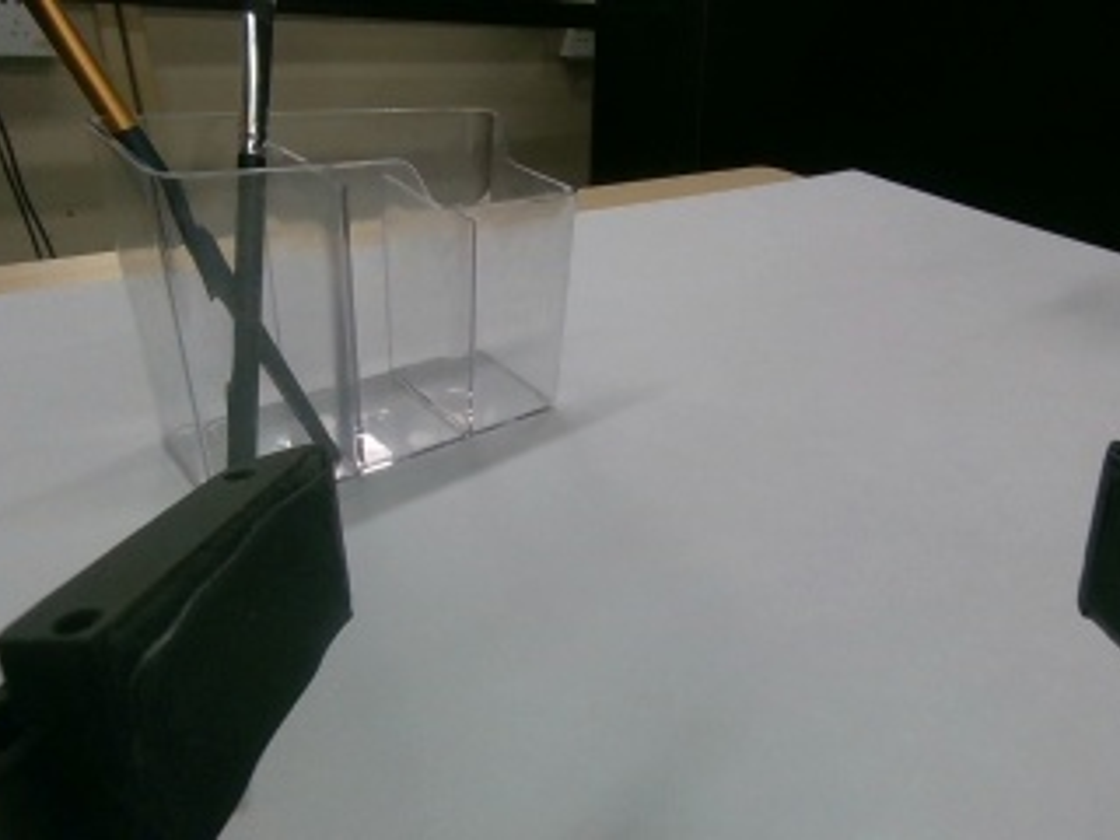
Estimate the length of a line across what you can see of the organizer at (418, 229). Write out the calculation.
Actual span ≈ 13.1 cm
Opposite edges: (132, 300), (566, 287)
Span in the image = sqrt((566 - 132)^2 + (300 - 287)^2) = 434 px
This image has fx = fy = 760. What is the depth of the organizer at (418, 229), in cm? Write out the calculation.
Depth = focal length * actual span / span in the image = 760 * 13.1 / 434 = 22.9 cm
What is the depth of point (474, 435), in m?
0.279
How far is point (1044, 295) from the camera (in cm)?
49.9
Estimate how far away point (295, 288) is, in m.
0.202
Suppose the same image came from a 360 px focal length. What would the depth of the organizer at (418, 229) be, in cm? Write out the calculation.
Depth = focal length * actual span / span in the image = 360 * 13.1 / 434 = 10.9 cm
